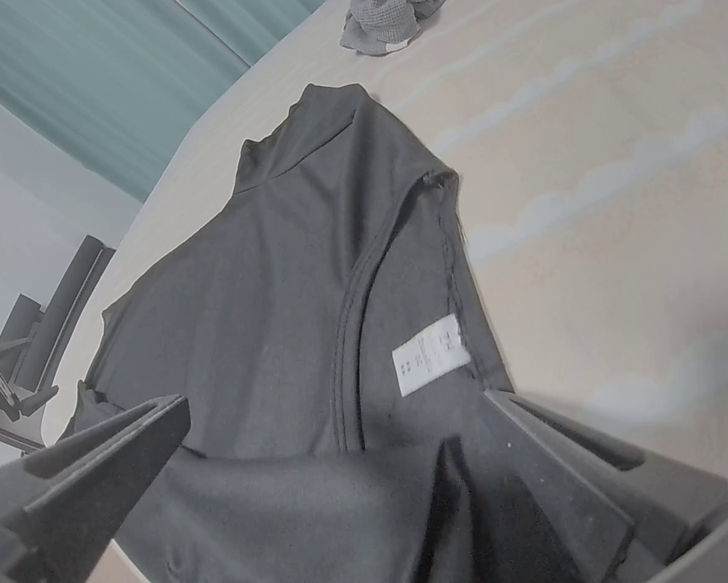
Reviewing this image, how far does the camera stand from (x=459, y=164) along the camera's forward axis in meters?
0.161

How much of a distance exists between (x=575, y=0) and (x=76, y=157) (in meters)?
2.988

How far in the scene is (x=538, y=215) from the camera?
0.123 m

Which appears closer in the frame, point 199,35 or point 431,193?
point 431,193

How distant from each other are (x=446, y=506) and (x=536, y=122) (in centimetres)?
17.1

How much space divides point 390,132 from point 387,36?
15.7 centimetres

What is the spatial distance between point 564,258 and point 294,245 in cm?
16.1

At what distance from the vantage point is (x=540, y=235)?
11.9 centimetres

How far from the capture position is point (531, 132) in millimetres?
139

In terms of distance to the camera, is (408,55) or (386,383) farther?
(408,55)

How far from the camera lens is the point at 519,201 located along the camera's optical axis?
0.429ft

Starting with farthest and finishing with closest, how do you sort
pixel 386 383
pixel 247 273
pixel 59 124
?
1. pixel 59 124
2. pixel 247 273
3. pixel 386 383

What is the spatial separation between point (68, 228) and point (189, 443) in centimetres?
258.8

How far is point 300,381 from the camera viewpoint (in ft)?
0.522

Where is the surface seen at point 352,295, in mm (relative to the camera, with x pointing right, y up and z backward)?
(-5, -2, -162)

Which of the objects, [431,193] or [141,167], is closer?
[431,193]

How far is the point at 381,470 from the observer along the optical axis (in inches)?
4.16

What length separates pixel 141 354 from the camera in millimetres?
307

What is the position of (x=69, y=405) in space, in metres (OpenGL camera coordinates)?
(-0.567, -0.251, -0.464)

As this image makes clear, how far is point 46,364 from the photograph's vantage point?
1405 millimetres

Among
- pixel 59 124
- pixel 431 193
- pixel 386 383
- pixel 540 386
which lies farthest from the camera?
pixel 59 124

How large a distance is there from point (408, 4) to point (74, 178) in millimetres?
2740

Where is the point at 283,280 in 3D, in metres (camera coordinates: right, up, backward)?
(-0.052, 0.007, -0.203)
